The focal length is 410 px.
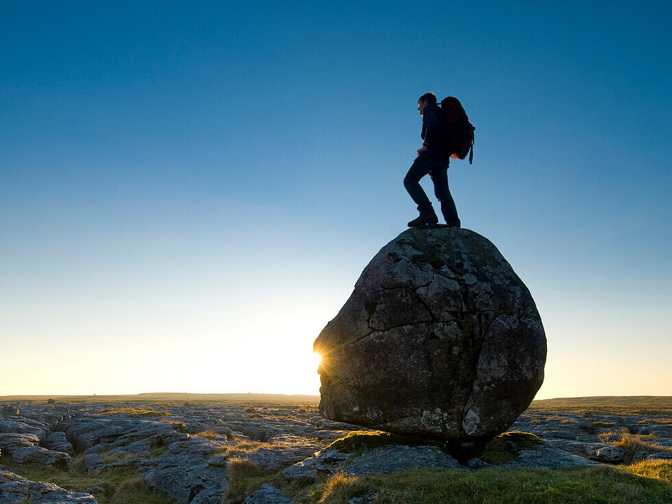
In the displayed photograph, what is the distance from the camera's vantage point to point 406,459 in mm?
11481

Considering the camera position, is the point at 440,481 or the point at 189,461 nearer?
the point at 440,481

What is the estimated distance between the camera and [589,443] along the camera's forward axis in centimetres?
2032

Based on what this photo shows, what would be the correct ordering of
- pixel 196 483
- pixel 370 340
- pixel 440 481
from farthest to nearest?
pixel 196 483
pixel 370 340
pixel 440 481

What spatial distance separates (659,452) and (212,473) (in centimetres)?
1554

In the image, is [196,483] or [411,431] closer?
[411,431]

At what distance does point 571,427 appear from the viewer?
2945cm

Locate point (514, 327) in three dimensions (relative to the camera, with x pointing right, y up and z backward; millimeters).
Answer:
(5110, -2169, -12069)

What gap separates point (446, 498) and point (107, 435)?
2186 cm

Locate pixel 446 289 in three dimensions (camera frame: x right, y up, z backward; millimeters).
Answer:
(3260, -1121, -12344)

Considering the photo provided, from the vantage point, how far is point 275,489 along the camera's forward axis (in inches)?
476

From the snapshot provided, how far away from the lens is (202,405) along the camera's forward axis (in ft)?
214

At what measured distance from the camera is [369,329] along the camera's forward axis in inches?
483

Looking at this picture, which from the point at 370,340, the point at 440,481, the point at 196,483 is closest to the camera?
the point at 440,481

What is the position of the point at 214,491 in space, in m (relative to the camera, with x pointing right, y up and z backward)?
(-3.99, -7.90, -13.54)

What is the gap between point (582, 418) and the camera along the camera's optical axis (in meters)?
39.8

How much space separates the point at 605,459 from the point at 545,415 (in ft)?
116

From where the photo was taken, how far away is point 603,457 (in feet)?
48.2

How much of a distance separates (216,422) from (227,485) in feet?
66.8

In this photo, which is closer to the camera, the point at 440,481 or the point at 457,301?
the point at 440,481

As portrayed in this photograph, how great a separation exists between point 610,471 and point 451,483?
12.5 feet

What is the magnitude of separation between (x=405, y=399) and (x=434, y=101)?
979 centimetres

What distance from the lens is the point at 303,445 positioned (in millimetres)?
18000
